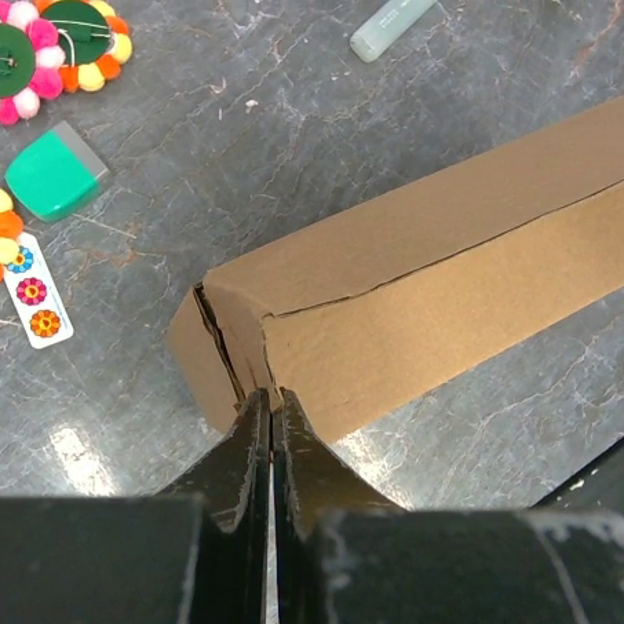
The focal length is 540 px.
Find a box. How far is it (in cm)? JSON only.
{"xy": [588, 200], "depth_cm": 18.7}
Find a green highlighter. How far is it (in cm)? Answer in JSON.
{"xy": [55, 175], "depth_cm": 32.1}
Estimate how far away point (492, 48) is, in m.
0.411
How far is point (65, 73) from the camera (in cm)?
33.1
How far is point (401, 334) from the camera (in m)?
0.183
